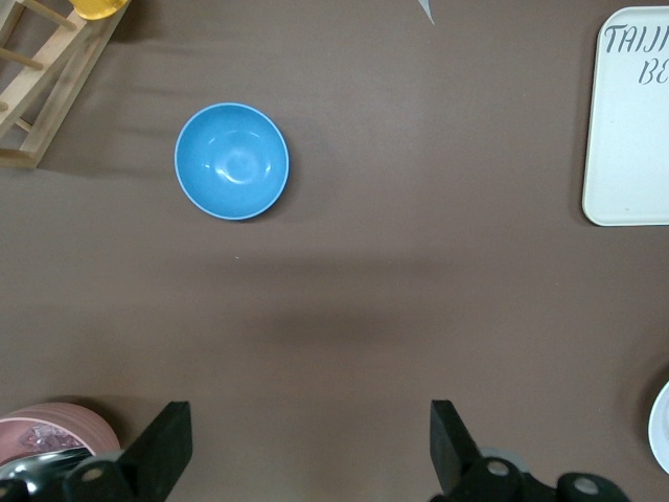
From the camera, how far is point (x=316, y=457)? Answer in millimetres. 607 mm
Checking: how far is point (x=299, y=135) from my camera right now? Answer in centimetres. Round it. 52 cm
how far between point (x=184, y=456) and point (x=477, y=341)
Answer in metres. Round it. 0.50 m
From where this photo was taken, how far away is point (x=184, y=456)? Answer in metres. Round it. 0.14 m
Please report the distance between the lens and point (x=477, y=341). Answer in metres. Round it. 0.57 m
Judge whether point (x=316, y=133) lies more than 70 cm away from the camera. nope
